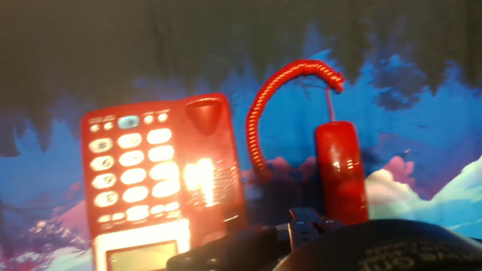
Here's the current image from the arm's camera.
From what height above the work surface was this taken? Around 39.9 cm.
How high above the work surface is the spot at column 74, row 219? Around 0.0 cm.
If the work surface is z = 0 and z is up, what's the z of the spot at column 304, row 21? Around 0.0 cm.
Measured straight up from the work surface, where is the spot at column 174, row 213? Around 4.6 cm.
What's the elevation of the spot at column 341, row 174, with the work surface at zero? Around 2.9 cm.
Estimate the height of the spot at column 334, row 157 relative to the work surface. Around 2.6 cm.
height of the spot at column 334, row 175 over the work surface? Around 2.8 cm.
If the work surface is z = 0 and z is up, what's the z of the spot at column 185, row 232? Around 4.8 cm.
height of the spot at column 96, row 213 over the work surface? Around 4.3 cm.
